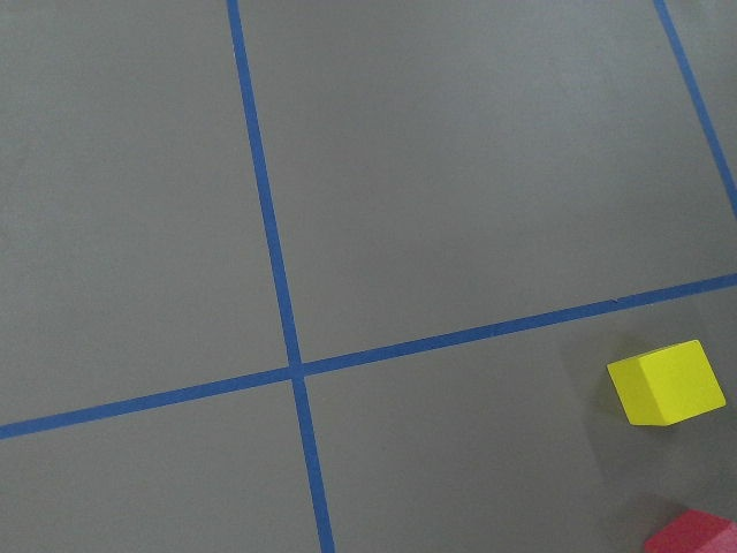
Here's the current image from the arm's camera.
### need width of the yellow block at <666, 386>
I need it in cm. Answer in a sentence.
To grasp the yellow block at <666, 386>, the gripper must open about 6.8cm.

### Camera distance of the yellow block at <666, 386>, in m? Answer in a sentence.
In camera coordinates, the yellow block at <666, 386> has a depth of 0.382m.

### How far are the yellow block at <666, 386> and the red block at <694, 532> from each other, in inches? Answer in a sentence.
The segment joining the yellow block at <666, 386> and the red block at <694, 532> has a length of 4.2in.

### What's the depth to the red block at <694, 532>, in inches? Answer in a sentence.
The red block at <694, 532> has a depth from the camera of 15.0in.

